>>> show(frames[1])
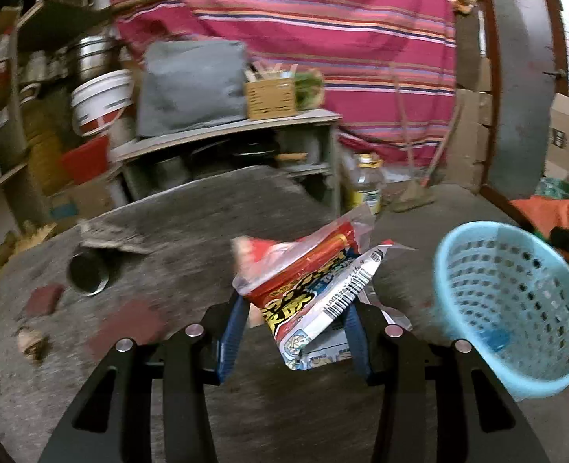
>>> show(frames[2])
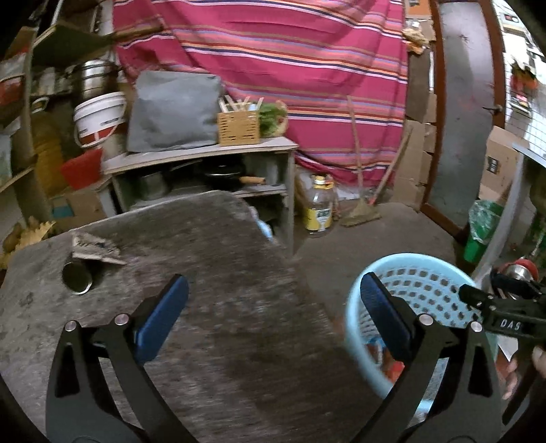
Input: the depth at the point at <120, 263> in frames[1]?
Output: 11 in
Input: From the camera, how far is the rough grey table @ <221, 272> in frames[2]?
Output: 11 in
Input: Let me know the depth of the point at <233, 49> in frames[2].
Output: 32 in
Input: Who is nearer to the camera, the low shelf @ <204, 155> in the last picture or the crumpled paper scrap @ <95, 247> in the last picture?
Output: The crumpled paper scrap
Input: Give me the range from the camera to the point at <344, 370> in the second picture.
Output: 6 in
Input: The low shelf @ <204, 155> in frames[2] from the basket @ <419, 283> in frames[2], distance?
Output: 29 in
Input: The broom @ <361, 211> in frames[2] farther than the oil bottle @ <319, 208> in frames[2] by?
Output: 7 in
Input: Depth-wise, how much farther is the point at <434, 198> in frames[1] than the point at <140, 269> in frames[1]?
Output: 39 in
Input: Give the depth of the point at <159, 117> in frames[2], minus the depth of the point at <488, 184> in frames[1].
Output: -19 in
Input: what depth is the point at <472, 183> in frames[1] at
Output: 51 in
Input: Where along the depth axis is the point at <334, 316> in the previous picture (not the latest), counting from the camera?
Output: 4 in
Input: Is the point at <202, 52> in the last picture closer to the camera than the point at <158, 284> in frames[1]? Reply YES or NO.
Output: NO
